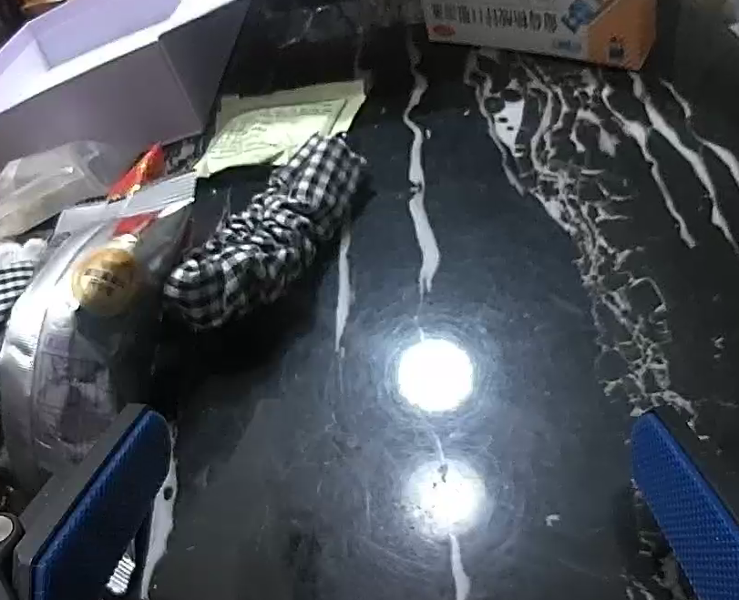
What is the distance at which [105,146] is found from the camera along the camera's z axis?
26.9 centimetres

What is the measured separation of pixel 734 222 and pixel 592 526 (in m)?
0.11

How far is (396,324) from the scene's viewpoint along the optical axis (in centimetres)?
17.4

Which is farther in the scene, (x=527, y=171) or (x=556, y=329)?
(x=527, y=171)

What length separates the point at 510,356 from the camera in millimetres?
157

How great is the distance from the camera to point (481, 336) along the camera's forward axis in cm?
16.4

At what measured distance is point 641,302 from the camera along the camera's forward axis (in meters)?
0.15

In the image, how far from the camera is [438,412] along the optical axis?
0.499ft

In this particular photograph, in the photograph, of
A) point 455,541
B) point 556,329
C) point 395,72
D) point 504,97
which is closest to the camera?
point 455,541

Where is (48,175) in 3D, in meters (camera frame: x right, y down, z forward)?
(-0.149, -0.054, 0.225)

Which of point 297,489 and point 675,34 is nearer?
point 297,489

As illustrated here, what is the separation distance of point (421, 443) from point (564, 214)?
0.307 ft

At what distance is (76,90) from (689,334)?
29.5cm

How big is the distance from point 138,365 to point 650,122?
21.4 centimetres

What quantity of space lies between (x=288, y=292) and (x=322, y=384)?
4.0cm

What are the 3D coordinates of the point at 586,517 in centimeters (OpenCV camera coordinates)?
(5.2, 5.4, 12.3)

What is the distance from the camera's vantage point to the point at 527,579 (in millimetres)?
118

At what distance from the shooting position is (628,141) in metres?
0.20

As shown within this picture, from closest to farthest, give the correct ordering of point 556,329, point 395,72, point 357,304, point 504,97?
point 556,329
point 357,304
point 504,97
point 395,72

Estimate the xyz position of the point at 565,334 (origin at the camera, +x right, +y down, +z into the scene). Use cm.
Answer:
(5.7, 1.1, 15.6)

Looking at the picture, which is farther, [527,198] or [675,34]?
[675,34]

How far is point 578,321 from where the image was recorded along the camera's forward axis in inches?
6.19

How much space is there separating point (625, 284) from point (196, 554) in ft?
0.49
